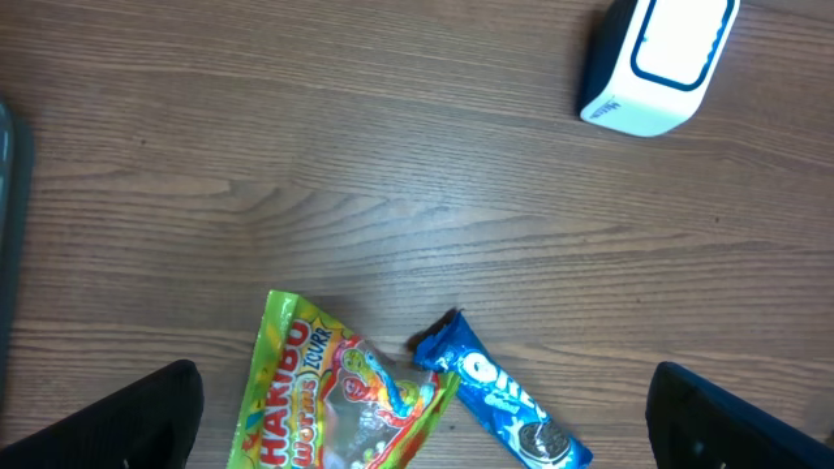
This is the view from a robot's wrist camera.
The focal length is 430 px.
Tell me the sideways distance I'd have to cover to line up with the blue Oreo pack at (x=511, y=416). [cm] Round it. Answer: Looks like 8 cm to the right.
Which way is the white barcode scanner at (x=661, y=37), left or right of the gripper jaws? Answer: Confirmed: right.
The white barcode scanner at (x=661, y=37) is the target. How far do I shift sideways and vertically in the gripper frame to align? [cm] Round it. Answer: The in-plane displacement from the gripper axis to the white barcode scanner at (x=661, y=37) amounts to 20 cm to the right and 7 cm up.
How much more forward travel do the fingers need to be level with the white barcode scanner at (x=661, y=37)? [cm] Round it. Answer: The white barcode scanner at (x=661, y=37): 31 cm.
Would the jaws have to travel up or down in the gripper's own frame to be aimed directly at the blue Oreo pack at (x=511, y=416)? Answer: In the gripper's own frame, the vertical direction toward the blue Oreo pack at (x=511, y=416) is down.
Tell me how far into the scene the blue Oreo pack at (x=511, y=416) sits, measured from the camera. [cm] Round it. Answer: The camera is 35 cm from the blue Oreo pack at (x=511, y=416).
